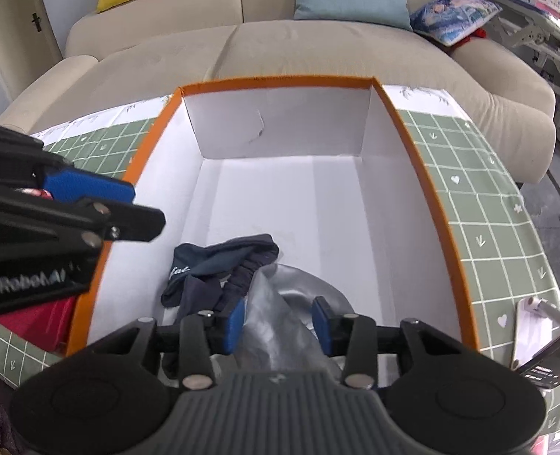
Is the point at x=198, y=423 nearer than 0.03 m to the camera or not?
No.
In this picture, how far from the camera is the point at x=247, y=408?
Depth: 0.048 m.
